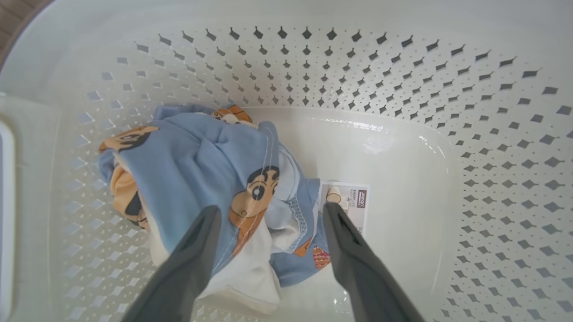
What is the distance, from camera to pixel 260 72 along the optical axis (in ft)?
0.53

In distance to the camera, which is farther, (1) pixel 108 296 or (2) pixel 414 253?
(2) pixel 414 253

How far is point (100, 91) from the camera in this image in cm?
14.0

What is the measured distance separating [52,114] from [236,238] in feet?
0.36

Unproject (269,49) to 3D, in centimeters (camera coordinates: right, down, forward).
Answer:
(-0.9, -5.7, 13.6)

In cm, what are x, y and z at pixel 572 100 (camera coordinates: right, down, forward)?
(12.6, -2.7, 11.4)

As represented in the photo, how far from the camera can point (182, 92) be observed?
6.90 inches

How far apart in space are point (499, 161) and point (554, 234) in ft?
0.17

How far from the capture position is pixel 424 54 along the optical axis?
0.13m

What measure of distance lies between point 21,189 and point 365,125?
0.712ft

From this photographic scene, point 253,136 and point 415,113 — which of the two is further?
point 415,113

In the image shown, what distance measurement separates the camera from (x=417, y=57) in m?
0.13

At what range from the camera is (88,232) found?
0.498ft

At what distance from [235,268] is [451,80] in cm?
16.5

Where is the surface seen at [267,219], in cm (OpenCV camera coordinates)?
(-1.3, 3.9, 17.7)

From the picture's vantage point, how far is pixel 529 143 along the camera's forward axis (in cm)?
14.4

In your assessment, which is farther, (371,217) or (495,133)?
(371,217)

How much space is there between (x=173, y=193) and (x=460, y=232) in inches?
8.10

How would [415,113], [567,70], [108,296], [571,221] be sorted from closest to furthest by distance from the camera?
1. [567,70]
2. [571,221]
3. [108,296]
4. [415,113]

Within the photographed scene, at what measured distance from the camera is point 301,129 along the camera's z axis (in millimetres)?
220

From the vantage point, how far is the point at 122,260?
17.4 cm

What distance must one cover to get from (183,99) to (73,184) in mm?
83

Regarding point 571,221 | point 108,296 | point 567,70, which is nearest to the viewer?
point 567,70
